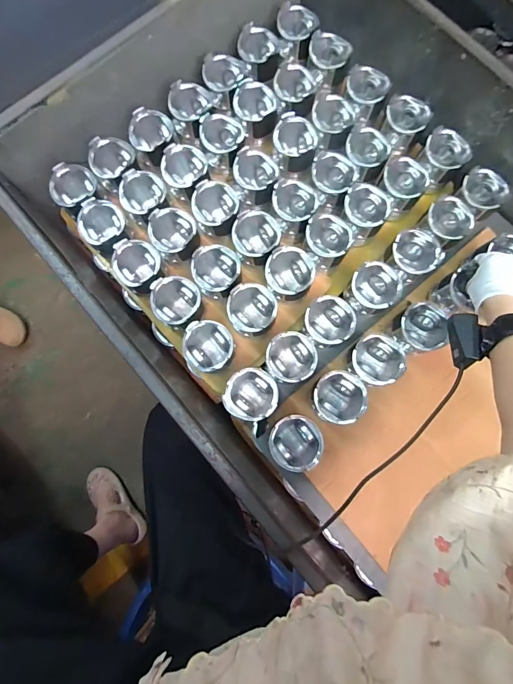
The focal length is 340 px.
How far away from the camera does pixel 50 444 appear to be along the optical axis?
1.075 m

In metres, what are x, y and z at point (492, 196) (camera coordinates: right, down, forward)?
(0.439, -0.271, 0.633)

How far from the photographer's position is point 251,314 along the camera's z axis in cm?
62.3

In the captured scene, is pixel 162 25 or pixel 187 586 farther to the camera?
pixel 162 25

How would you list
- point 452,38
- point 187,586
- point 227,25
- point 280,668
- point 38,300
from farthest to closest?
point 38,300
point 227,25
point 452,38
point 187,586
point 280,668

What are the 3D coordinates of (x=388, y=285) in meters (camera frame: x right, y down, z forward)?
(0.230, -0.099, 0.596)

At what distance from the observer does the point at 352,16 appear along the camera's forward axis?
0.655m

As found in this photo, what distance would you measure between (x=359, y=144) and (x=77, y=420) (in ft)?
3.547

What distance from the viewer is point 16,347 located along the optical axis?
115.2cm

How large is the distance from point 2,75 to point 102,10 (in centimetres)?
38.0

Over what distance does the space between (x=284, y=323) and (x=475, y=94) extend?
503 millimetres

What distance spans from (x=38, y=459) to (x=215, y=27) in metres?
1.182

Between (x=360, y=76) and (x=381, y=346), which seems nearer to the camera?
(x=381, y=346)

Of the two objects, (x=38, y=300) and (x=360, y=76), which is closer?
(x=360, y=76)

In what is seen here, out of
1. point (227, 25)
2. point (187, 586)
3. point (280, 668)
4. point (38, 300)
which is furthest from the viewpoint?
point (38, 300)

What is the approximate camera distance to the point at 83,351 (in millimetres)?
1130

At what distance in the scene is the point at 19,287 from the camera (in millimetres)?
1176

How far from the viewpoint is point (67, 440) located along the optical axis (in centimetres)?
107.8

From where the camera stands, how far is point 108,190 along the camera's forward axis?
66.2cm

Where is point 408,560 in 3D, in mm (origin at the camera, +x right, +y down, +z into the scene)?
(117, 168, 264)

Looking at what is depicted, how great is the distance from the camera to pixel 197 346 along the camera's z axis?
0.606 metres

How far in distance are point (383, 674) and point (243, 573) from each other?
14.08 inches

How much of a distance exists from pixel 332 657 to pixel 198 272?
53.8 centimetres
